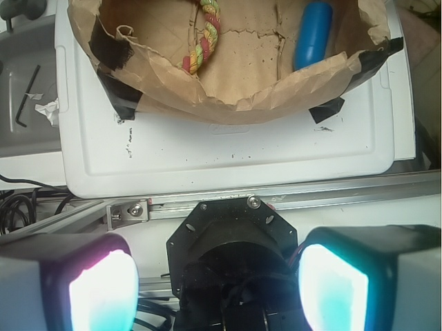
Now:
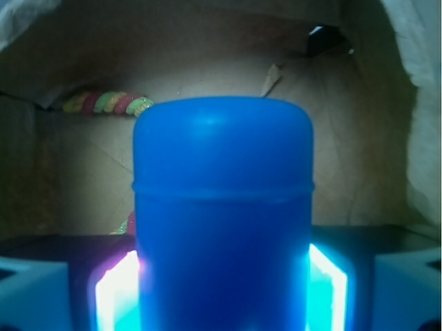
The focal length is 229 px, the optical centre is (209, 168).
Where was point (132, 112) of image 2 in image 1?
[206, 10]
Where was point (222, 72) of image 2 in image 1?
out of view
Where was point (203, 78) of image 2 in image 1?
out of view
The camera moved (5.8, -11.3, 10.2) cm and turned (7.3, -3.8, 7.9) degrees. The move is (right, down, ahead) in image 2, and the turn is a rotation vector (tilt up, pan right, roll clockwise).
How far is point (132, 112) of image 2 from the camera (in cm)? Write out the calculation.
Same point in image 1: (206, 10)
Lens distortion: too large to triangulate
Depth ≈ 20.0 cm
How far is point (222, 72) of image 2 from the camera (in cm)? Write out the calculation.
Same point in image 1: out of view, so can't triangulate
Depth ≈ 20.0 cm
